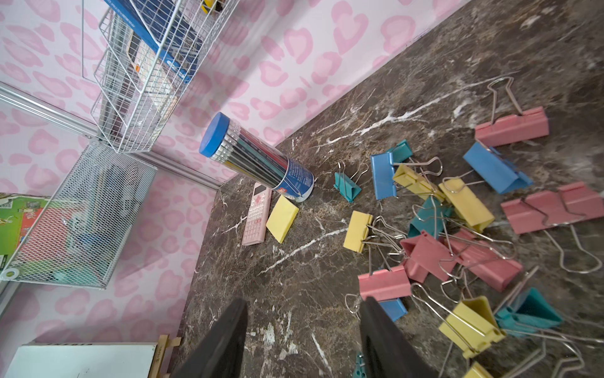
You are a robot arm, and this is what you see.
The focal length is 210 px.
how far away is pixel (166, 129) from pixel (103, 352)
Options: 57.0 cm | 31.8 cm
57.0 cm

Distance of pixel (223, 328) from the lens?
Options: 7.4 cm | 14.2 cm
7.4 cm

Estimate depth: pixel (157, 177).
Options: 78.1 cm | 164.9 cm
78.1 cm

